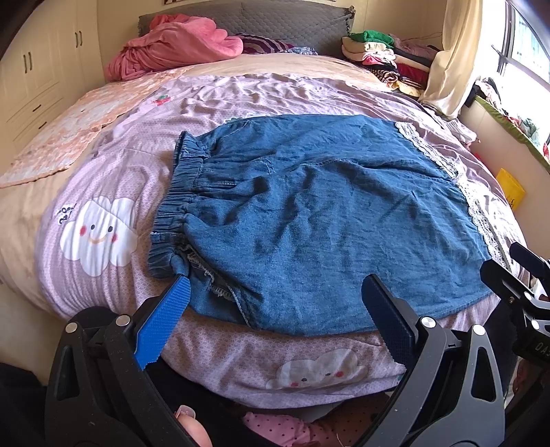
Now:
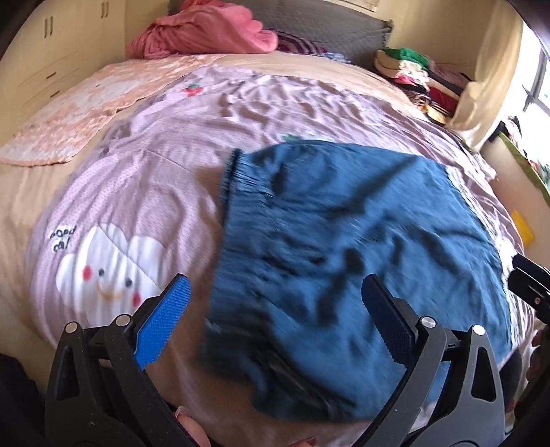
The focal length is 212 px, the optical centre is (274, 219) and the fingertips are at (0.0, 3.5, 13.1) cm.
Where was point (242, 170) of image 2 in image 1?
[186, 144]
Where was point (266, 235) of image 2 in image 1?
[196, 177]
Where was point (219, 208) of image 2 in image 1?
[171, 172]
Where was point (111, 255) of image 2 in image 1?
[100, 215]
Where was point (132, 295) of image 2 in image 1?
[112, 235]
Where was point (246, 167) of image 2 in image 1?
[190, 142]
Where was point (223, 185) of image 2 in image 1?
[174, 156]
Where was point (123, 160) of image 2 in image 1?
[109, 158]
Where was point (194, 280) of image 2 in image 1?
[149, 215]
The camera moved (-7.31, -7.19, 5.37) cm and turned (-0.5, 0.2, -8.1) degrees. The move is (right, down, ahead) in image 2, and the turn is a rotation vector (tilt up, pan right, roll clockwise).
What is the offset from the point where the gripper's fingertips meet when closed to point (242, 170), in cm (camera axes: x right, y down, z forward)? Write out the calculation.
Same point in image 1: (186, 144)
Lens distortion: too large to triangulate
Depth by eye: about 20.3 cm
Right of the camera = (x - centre x) * depth / focal length = (242 - 274) * 20.3 / 212 = -3.1 cm
Down from the camera = (y - centre y) * depth / focal length = (170 - 219) * 20.3 / 212 = -4.7 cm
From the fingertips = (right, down, depth) - fingertips = (-3.1, -4.7, 20.3) - (0.0, 3.5, 13.1) = (-3.1, -8.2, 7.2) cm
Would closing now pinch that exact spot? no
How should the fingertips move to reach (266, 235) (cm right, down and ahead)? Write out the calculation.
Same point in image 1: (196, 177)
Lens distortion: small
Corrected for the turn = (196, 177) rotated by (0.5, -0.2, 8.1) degrees = (202, 164)
Shift in y = 164 - 235 = -71 px
Pixels from centre = 164 - 219 = -55 px
Depth = (focal length * move down - pixels from centre * move ahead) / shift = (212 * (-7.19) - (-55) * 5.37) / (-71) = (-1524.28 - (-295.35)) / (-71) = -1228.93 / (-71) = 17.3 cm
Right of the camera = (x - centre x) * depth / focal length = (266 - 274) * 17.3 / 212 = -0.7 cm
Down from the camera = (y - centre y) * depth / focal length = (235 - 219) * 17.3 / 212 = 1.3 cm
From the fingertips = (right, down, depth) - fingertips = (-0.7, 1.3, 17.3) - (0.0, 3.5, 13.1) = (-0.7, -2.2, 4.2) cm
Would closing now pinch that exact spot? no
